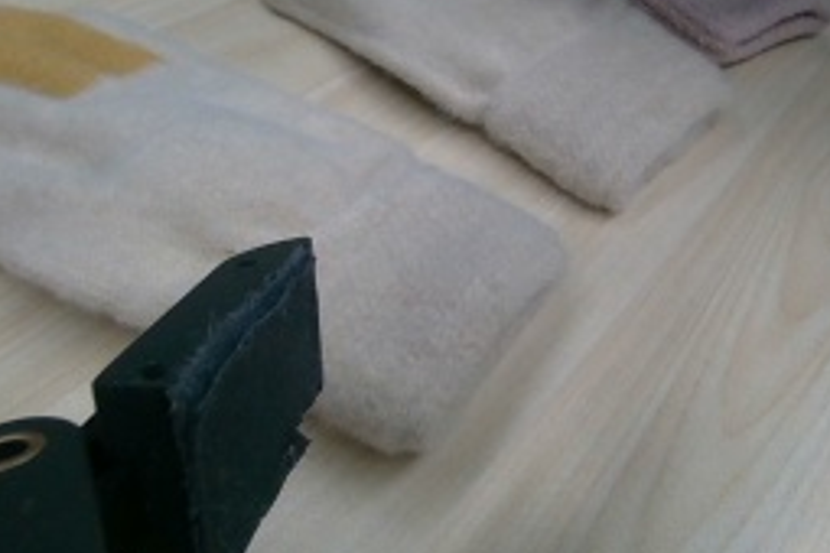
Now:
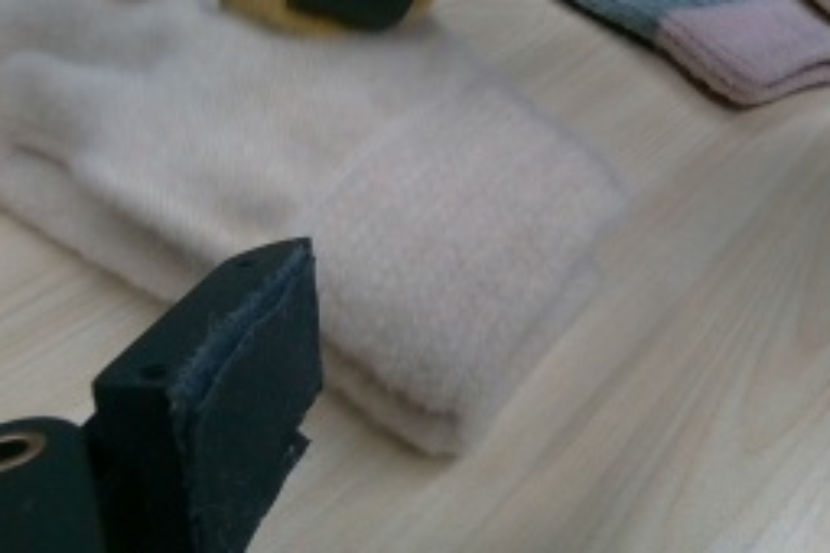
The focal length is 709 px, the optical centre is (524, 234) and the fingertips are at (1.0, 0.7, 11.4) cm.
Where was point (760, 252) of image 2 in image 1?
[738, 219]
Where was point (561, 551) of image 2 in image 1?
[532, 551]
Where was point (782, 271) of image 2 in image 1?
[763, 238]
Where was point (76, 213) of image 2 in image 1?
out of view
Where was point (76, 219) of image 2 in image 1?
out of view
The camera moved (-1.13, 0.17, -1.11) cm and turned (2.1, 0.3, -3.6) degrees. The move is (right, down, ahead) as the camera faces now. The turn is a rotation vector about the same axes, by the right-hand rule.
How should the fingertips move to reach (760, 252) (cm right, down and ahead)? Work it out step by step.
Match in image 1: (738, 219)
Lens distortion: small
Corrected for the turn = (738, 219) rotated by (-2.1, -0.3, 3.6) degrees = (734, 258)
Shift in x = 734 - 760 = -26 px
Pixels from centre = 734 - 524 = 210 px
Depth = (focal length * move right - pixels from centre * move ahead) / shift = (709 * (-1.13) - 210 * (-1.11)) / (-26) = (-801.17 - (-233.1)) / (-26) = -568.07 / (-26) = 21.8 cm
Right of the camera = (x - centre x) * depth / focal length = (760 - 524) * 21.8 / 709 = 7.3 cm
Down from the camera = (y - centre y) * depth / focal length = (252 - 234) * 21.8 / 709 = 0.6 cm
Offset = (right, down, depth) - fingertips = (7.3, 0.6, 21.8) - (1.0, 0.7, 11.4) = (6.3, -0.1, 10.4) cm
Between the fingers? no
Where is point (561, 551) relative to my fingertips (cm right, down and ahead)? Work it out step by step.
Match in image 1: (532, 551)
Lens distortion: small
Corrected for the turn = (532, 551) rotated by (-2.1, -0.3, 3.6) degrees = (507, 582)
Shift in x = 507 - 561 = -54 px
Pixels from centre = 507 - 524 = -17 px
Depth = (focal length * move right - pixels from centre * move ahead) / shift = (709 * (-1.13) - (-17) * (-1.11)) / (-54) = (-801.17 - 18.87) / (-54) = -820.04 / (-54) = 15.2 cm
Right of the camera = (x - centre x) * depth / focal length = (561 - 524) * 15.2 / 709 = 0.8 cm
Down from the camera = (y - centre y) * depth / focal length = (551 - 234) * 15.2 / 709 = 6.8 cm
Offset = (right, down, depth) - fingertips = (0.8, 6.8, 15.2) - (1.0, 0.7, 11.4) = (-0.2, 6.1, 3.8) cm
Between the fingers? no
